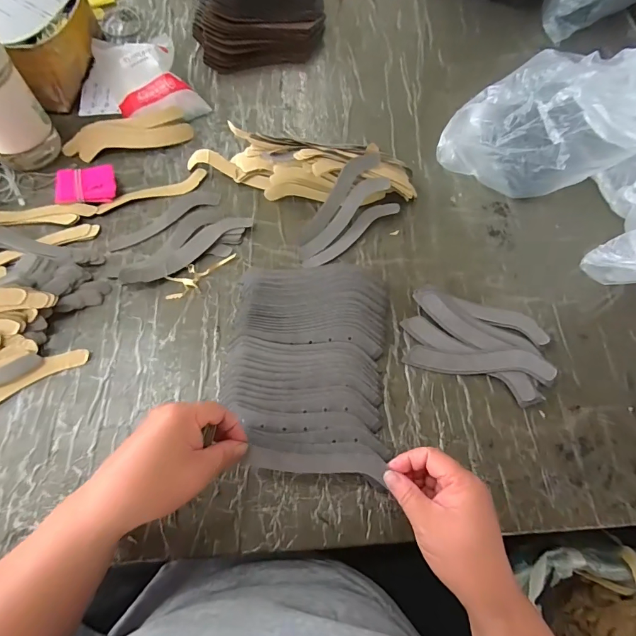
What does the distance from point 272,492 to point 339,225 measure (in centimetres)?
31.5

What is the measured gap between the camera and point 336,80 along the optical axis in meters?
0.612

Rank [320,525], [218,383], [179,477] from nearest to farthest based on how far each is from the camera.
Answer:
[179,477] → [320,525] → [218,383]

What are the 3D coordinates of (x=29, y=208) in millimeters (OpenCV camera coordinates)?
(-362, -138, 487)

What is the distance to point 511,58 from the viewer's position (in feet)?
2.127

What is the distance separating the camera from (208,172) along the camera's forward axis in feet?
1.727

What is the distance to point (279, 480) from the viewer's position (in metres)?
0.377

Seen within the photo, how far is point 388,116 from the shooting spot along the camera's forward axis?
58.7cm

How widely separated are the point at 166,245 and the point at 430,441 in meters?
0.380

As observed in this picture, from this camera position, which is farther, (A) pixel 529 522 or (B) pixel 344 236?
(B) pixel 344 236

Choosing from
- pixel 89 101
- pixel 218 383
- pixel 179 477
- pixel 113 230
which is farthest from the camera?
pixel 89 101

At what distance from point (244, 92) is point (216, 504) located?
565mm

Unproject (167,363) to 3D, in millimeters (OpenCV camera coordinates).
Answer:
(-163, 49, 420)

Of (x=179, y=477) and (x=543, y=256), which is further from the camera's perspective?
(x=543, y=256)

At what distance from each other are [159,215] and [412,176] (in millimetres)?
343

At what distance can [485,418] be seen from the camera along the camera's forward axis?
0.410 metres

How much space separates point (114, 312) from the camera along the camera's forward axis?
0.438 m

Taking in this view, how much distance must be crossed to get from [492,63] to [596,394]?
21.60 inches

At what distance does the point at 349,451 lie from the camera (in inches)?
14.97

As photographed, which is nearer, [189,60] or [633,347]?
[633,347]

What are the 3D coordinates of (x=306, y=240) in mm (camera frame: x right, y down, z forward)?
(-14, -97, 484)

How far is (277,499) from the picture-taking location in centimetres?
37.1

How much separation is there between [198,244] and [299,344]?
7.28 inches
